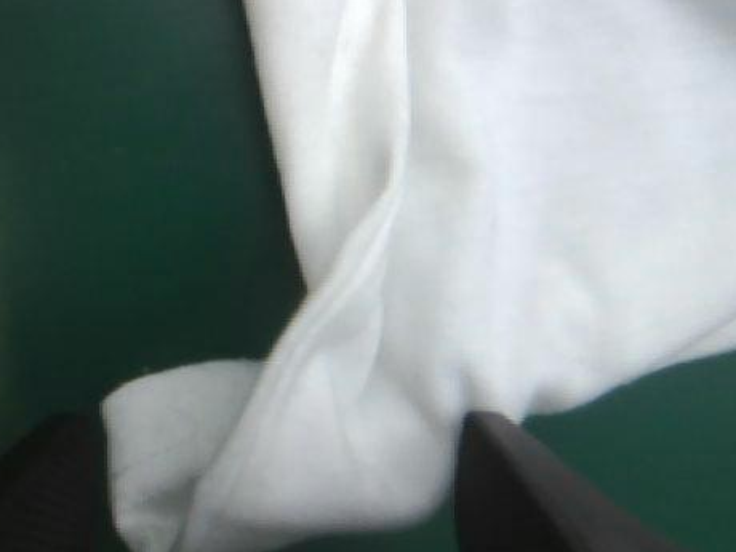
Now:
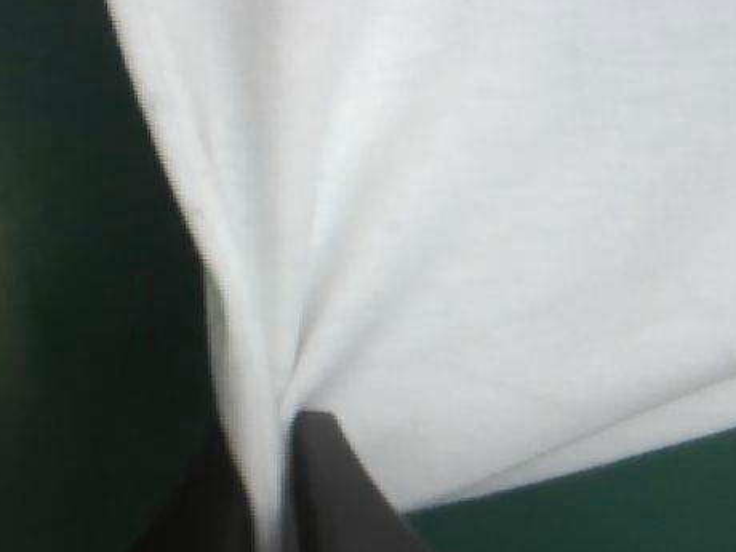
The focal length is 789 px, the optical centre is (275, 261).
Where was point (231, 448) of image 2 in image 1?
on the gripper
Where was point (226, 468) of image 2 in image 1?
on the gripper
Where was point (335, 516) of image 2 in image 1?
on the gripper
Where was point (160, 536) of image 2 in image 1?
on the gripper
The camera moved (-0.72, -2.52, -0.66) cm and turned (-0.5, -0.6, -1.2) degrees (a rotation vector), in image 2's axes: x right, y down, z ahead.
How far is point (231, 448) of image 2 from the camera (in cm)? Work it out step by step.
Match in image 1: it moves with the camera, so can't triangulate
Depth ≈ 10.2 cm
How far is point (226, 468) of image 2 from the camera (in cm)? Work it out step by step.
Match in image 1: it moves with the camera, so can't triangulate
Depth ≈ 9.7 cm
